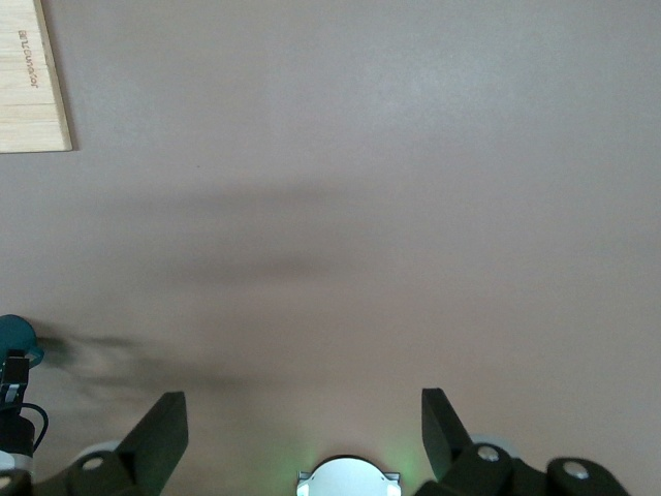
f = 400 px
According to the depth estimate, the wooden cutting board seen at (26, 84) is 21.5 inches from the camera.
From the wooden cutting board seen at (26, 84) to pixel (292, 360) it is 21.9 inches.
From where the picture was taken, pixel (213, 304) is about 25.4 inches away.
